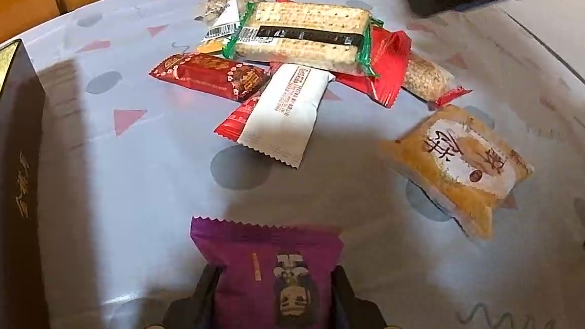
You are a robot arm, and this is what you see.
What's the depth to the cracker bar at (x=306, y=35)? 0.186 metres
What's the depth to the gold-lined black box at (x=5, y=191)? 0.101 metres
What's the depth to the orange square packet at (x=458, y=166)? 0.132 metres
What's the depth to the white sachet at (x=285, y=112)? 0.169 metres
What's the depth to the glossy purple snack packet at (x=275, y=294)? 0.096 metres
